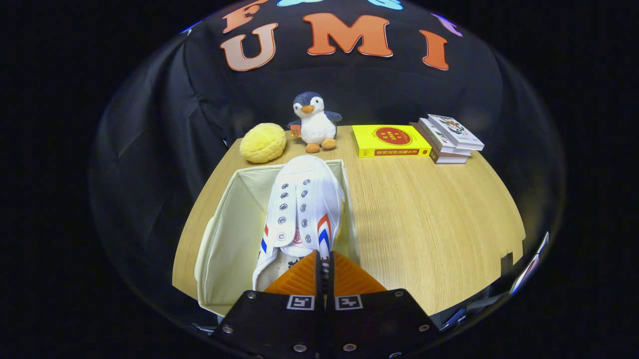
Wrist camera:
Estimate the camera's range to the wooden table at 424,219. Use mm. 321 millimetres
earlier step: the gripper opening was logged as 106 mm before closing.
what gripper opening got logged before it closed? 106 mm
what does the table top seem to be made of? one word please wood
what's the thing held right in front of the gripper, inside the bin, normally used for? wearing on your foot
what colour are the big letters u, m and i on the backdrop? they're orange, with the u looking a bit paler.
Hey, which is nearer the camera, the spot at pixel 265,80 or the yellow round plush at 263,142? the yellow round plush at 263,142
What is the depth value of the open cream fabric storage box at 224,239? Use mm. 194 millimetres
